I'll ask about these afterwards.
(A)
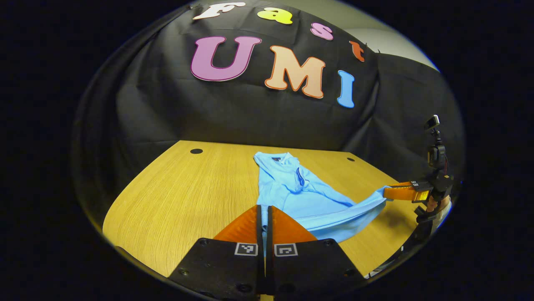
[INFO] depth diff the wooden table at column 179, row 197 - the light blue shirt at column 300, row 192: -0.095 m.
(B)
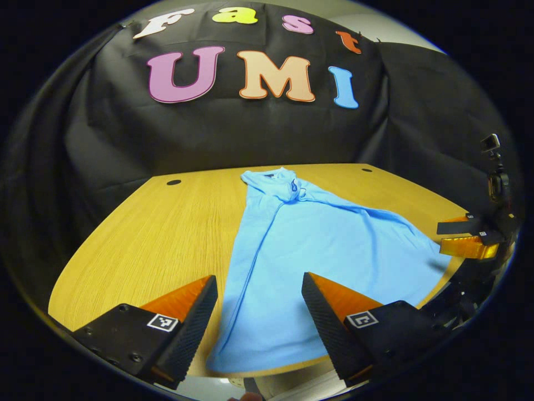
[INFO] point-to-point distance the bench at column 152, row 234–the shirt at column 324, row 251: 0.306 m.
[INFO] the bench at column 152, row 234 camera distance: 0.278 m.
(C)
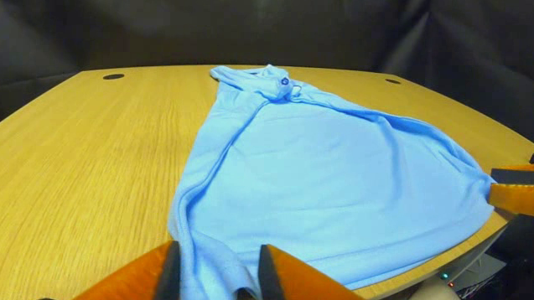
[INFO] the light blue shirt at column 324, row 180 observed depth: 0.248 m.
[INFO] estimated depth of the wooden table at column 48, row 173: 0.196 m.
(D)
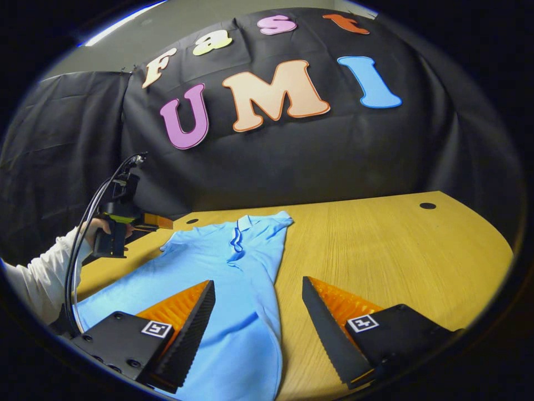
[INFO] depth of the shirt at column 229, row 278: 0.275 m.
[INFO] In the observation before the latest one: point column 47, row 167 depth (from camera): 0.202 m.
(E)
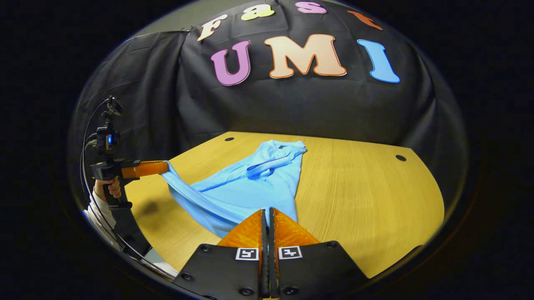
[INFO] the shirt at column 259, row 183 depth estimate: 0.336 m.
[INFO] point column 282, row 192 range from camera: 0.286 m.
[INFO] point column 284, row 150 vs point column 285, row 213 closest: Point column 285, row 213.
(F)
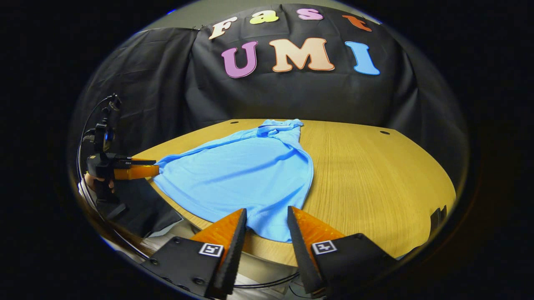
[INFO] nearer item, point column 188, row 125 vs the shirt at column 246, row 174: The shirt at column 246, row 174.
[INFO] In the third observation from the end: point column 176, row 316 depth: 0.072 m.
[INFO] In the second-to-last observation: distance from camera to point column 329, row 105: 0.519 m.
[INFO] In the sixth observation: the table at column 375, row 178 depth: 0.175 m.
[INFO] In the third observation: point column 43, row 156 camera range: 0.217 m.
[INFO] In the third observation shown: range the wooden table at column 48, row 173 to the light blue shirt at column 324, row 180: 0.269 m.
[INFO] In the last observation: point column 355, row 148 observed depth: 0.303 m.
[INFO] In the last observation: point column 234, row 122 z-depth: 0.809 m.
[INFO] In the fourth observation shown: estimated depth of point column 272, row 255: 0.317 m.
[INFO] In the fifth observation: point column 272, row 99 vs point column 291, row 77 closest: Point column 291, row 77.
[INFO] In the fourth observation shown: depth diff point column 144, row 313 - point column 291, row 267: -0.218 m.
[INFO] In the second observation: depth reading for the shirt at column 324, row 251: 0.254 m.
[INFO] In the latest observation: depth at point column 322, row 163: 0.247 m.
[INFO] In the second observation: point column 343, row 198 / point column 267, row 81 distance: 0.599 m.
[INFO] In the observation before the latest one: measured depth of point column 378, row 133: 0.461 m.
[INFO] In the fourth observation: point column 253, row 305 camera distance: 0.202 m.
